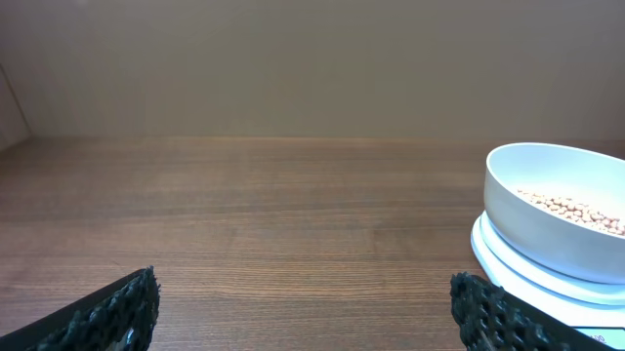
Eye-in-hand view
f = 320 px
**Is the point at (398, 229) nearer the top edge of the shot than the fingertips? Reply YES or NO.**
YES

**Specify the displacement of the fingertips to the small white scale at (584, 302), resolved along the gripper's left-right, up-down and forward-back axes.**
22.6 cm to the right; 13.7 cm down; 11.8 cm forward

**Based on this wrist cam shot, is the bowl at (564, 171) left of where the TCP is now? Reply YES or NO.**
NO

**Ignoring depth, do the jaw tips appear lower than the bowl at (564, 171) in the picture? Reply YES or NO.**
YES

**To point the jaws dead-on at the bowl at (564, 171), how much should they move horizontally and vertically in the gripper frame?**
28.0 cm to the right; 7.6 cm down

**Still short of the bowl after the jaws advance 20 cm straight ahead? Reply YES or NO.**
YES

